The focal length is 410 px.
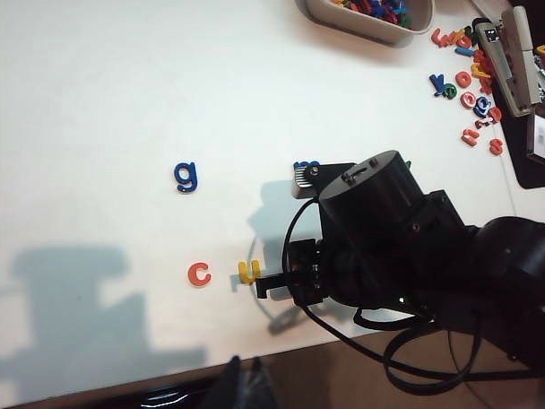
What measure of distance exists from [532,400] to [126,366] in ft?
5.26

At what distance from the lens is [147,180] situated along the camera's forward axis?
1.416 ft

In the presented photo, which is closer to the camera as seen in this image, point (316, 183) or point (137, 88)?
point (316, 183)

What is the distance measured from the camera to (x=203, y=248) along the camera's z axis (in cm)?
43.2

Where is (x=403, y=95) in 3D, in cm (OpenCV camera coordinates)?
(18.4, -15.3, 56.9)

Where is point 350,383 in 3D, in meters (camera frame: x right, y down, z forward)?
(0.238, 0.549, 1.241)

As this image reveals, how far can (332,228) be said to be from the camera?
351mm

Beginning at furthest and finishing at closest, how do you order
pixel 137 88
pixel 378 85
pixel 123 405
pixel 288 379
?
1. pixel 288 379
2. pixel 123 405
3. pixel 378 85
4. pixel 137 88

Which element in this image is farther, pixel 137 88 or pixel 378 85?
pixel 378 85

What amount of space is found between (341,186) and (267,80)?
0.935 ft

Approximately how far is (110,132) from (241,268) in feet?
0.65

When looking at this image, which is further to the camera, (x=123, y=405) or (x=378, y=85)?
(x=123, y=405)

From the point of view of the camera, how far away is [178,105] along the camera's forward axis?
46.3 centimetres

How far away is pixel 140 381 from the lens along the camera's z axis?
1.260 ft

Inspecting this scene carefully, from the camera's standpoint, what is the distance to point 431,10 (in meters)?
0.56

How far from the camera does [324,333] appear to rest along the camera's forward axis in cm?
45.0

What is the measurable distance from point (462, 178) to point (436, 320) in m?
0.39

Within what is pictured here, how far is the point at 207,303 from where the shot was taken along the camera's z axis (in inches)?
16.52

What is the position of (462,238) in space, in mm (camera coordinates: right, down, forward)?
(118, 21, 250)

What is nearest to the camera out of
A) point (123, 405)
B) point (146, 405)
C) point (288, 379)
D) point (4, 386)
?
point (4, 386)

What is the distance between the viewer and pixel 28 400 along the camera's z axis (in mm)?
355

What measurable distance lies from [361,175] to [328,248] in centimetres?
11.0

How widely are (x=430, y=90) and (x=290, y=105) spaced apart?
0.737 ft
